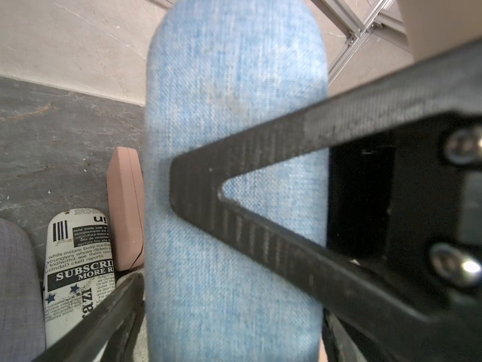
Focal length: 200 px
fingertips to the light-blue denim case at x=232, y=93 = 8.1 cm
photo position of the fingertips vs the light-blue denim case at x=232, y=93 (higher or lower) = lower
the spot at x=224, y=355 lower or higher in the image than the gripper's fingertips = lower
